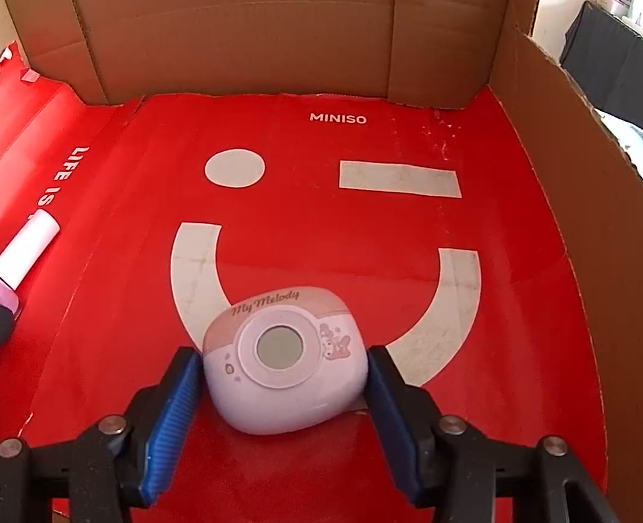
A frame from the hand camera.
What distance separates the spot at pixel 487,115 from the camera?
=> 19.9 cm
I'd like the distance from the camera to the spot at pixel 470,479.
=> 5.9 cm
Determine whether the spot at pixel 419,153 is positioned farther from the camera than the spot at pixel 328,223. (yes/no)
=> yes
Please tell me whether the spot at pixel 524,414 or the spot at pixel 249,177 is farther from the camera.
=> the spot at pixel 249,177
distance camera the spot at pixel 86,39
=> 18.8 cm
